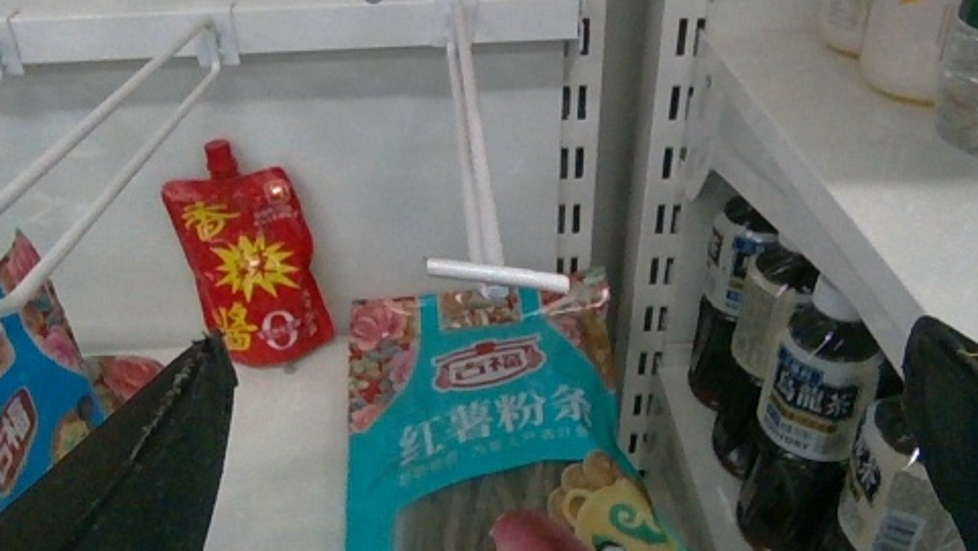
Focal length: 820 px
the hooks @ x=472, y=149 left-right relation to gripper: Left
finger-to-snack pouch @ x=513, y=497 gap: 0.391 m
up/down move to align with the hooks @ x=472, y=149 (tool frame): 0.087 m down
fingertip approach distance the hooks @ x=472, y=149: 0.225 m
